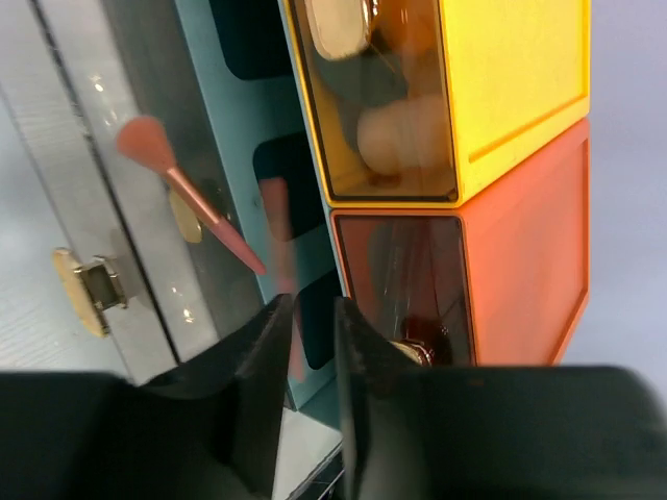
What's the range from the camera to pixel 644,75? around 0.403 meters
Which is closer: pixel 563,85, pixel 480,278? pixel 480,278
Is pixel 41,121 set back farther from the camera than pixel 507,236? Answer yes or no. yes
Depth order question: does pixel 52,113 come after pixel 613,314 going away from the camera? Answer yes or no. no
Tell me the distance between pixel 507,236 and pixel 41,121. around 0.273 meters
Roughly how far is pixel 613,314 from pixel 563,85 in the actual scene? around 0.369 meters
